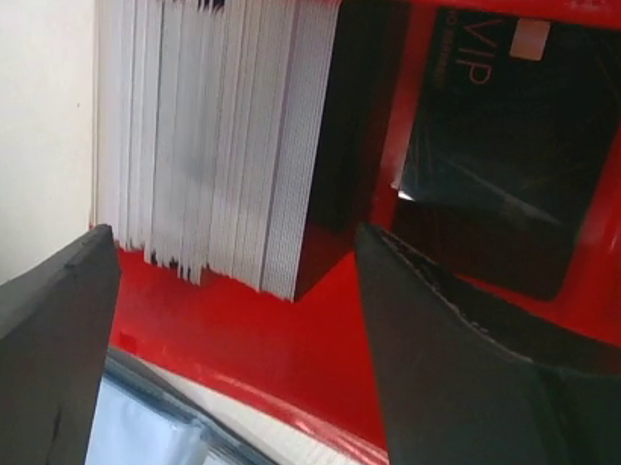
Swiping the dark card at (x=514, y=150) away from the gripper: right or left, from the camera's view? Right.
To narrow the gap between the dark card at (x=514, y=150) and the credit cards at (x=211, y=150) by nudging only the credit cards at (x=211, y=150), which side of the credit cards at (x=211, y=150) do you touch, right or left, in the camera's view? Left.
Would the credit cards at (x=211, y=150) survive a crop that discards the left half of the image? No.
